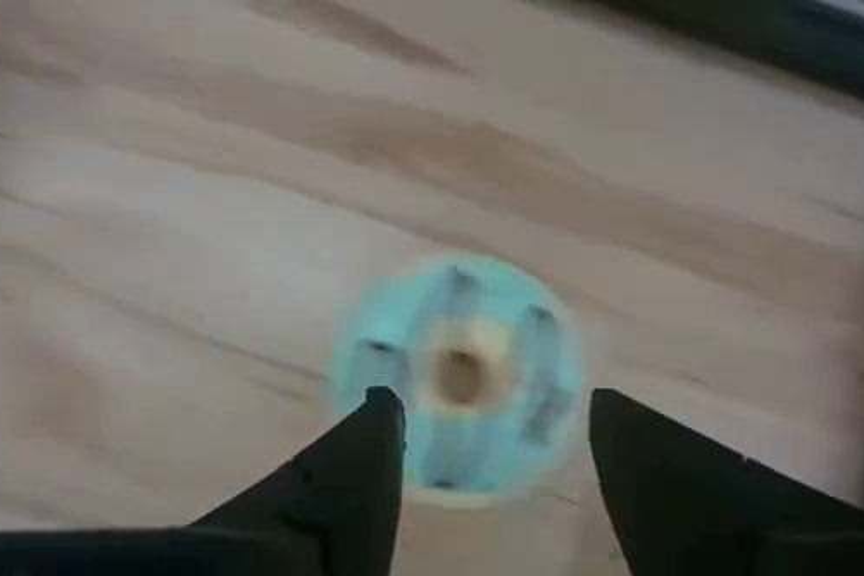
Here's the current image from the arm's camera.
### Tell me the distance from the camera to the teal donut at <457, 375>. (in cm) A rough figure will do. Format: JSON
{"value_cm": 17}

